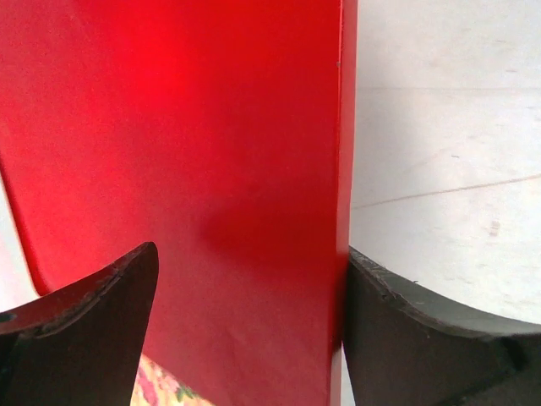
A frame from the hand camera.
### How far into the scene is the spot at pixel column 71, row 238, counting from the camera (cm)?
21 cm.

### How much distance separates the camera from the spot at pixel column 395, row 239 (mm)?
Maybe 179 mm.

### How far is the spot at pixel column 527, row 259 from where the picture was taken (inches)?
6 in from the camera.

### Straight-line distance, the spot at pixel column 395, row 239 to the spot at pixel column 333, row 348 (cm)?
Roughly 7 cm in a straight line.

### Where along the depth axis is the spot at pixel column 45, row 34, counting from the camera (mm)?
Its depth is about 167 mm.

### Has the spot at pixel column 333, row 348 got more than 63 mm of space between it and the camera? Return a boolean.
true

